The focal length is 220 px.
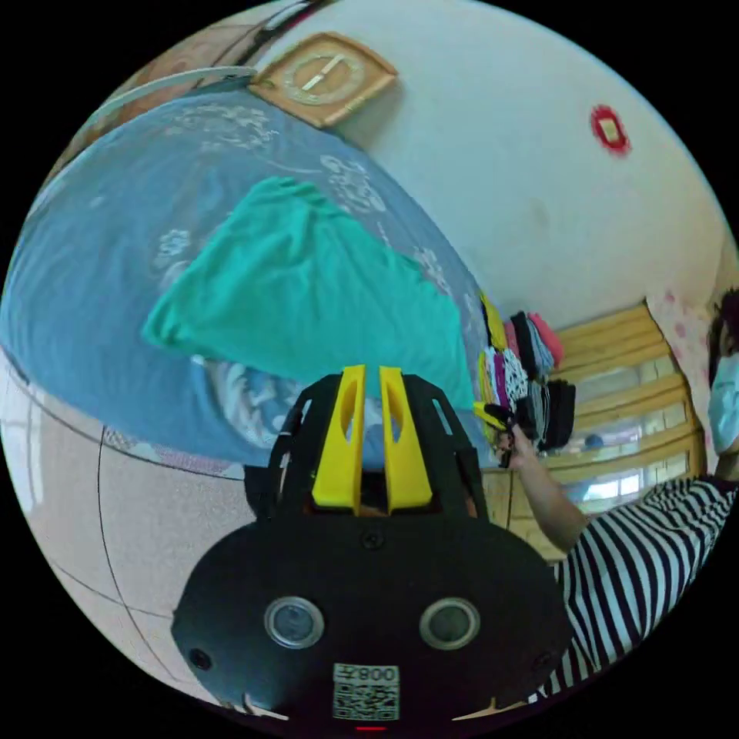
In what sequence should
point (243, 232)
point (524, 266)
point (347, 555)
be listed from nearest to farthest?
1. point (347, 555)
2. point (243, 232)
3. point (524, 266)

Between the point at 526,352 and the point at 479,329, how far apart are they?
621 millimetres

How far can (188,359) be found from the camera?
0.173m

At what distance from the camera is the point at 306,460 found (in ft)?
0.236

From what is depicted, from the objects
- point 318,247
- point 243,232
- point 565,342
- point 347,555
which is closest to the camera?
point 347,555

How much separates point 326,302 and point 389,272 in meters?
0.231

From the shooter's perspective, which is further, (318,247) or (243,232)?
(318,247)

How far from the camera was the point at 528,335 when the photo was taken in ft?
4.199

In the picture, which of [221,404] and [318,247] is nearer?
[221,404]

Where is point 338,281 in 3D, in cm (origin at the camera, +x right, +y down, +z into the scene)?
(-6.1, -16.4, 35.3)

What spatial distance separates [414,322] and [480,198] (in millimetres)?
907

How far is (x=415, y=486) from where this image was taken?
0.215 feet

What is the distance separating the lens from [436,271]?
0.760m

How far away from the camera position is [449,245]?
100.3cm

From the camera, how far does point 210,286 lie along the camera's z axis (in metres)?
0.193

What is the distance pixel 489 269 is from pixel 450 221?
1.488 ft

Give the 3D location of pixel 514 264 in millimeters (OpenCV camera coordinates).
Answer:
(908, -716, 1107)

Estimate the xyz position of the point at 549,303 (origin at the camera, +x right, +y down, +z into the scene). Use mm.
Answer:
(1425, -584, 1349)

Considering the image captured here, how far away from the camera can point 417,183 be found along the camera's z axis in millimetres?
759

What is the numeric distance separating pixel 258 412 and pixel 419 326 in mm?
403

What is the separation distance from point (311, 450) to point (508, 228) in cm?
139.5

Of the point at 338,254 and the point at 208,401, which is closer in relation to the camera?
the point at 208,401

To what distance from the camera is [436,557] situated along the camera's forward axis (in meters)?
0.042
